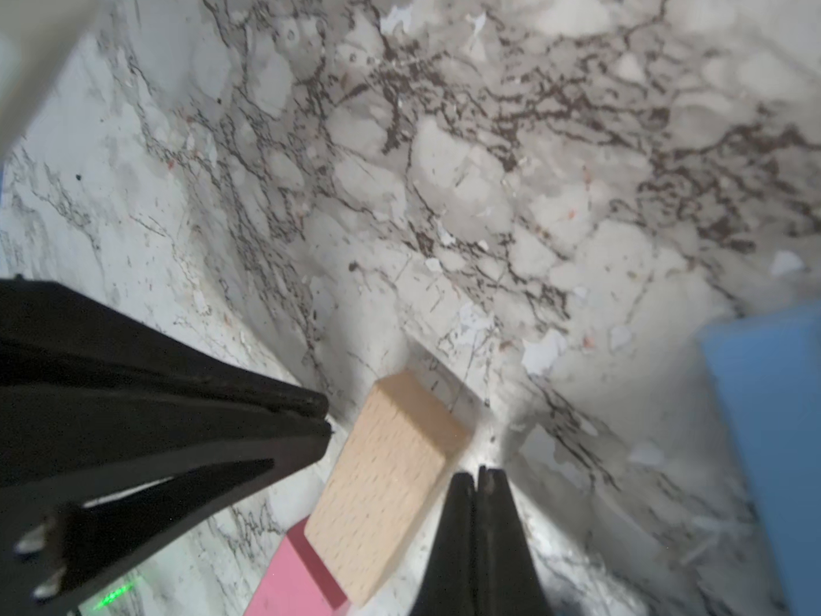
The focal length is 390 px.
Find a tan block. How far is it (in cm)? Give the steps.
Position in the image: (397, 459)
Endpoints: (329, 570), (432, 394)
Size in the image = √((432 − 329)² + (570 − 394)²) = 204 px
Actual size ≈ 5.9 cm
Depth = focal length × actual size ÷ size in the image = 390 × 5.9 ÷ 204 = 11.3 cm
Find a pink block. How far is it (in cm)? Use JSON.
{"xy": [297, 597], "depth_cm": 12.8}
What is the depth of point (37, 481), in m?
0.070
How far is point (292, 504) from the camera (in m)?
0.151
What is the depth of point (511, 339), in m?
0.104
